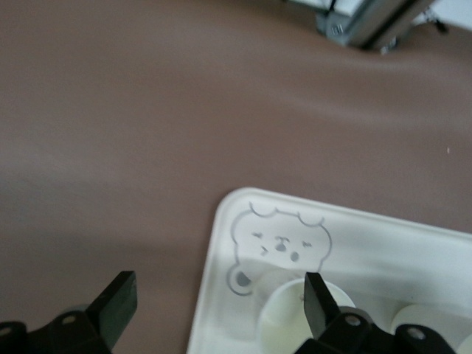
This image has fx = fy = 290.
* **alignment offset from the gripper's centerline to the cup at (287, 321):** right: 1.8 inches and down: 1.6 inches
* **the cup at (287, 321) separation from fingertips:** 2.7 inches
